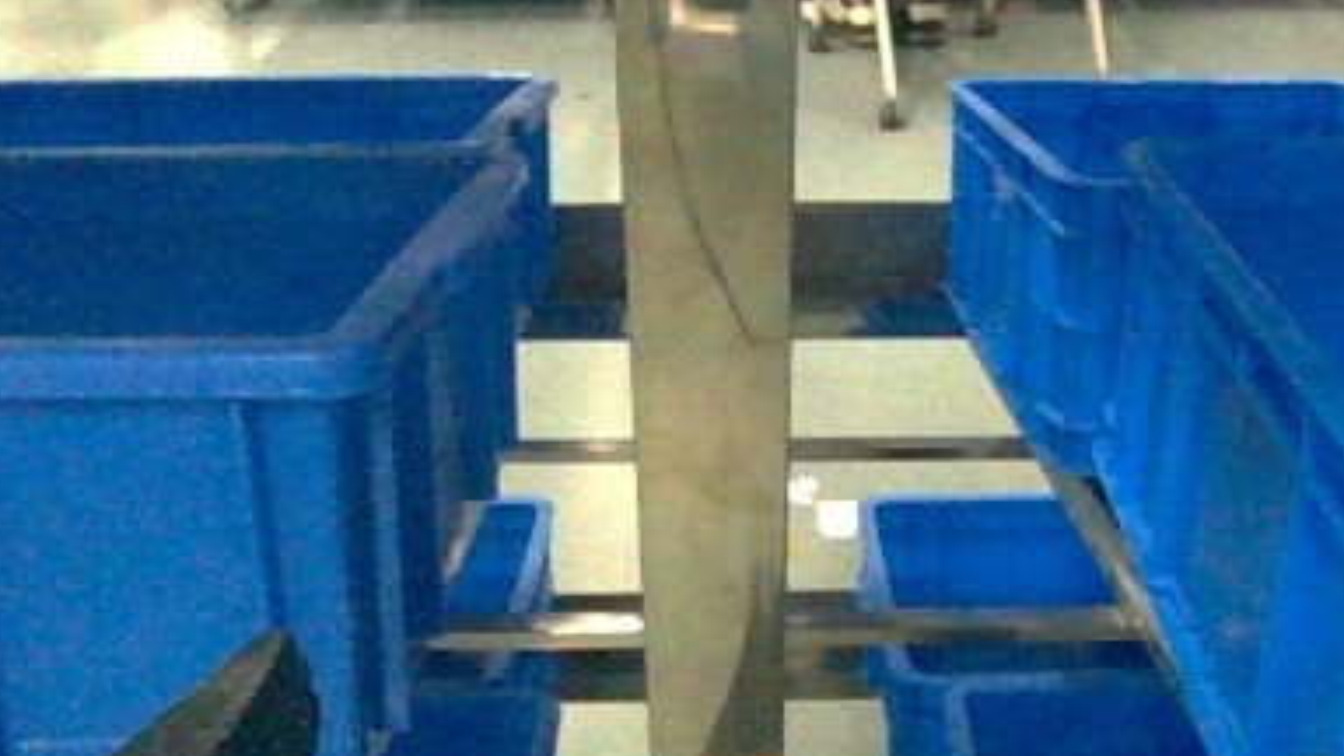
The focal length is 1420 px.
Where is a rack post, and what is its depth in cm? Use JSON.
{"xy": [705, 369], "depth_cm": 32.9}
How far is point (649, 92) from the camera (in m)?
0.300
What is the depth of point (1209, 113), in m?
1.122
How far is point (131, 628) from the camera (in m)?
0.461
